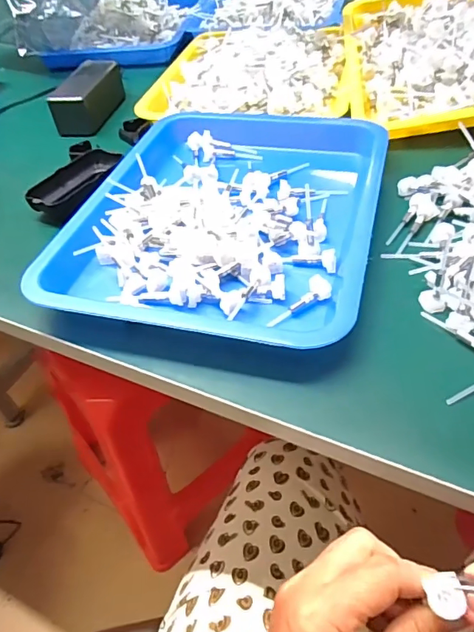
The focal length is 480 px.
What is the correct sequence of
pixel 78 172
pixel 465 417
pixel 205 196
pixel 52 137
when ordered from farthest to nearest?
pixel 52 137 → pixel 78 172 → pixel 205 196 → pixel 465 417

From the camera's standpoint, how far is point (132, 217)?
42.7 cm

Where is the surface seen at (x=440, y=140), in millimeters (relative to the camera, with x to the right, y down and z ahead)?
(222, -192, 524)

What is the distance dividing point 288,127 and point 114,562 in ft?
3.142

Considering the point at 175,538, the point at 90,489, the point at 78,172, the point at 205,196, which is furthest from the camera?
the point at 90,489

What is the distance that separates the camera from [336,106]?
0.566 metres

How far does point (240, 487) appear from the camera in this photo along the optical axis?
552mm

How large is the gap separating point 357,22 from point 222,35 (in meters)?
0.197

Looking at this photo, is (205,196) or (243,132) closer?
(205,196)

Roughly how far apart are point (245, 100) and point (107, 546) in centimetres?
94.9

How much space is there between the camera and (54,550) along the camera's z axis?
3.334ft

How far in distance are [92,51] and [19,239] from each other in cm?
46.8

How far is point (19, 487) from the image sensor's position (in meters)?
1.096

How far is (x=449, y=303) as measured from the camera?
0.353 metres

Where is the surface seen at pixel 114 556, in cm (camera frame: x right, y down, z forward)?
(-26.8, 52.7, 104.8)

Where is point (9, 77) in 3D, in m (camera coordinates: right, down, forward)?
(-0.396, -0.415, 0.834)

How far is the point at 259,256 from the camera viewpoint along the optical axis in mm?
403

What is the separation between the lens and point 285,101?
0.582 m

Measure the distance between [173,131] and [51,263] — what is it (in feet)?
0.796

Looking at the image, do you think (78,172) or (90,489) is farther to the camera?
(90,489)

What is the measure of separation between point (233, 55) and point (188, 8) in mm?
353

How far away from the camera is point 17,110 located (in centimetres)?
69.1

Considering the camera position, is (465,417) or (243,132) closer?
(465,417)
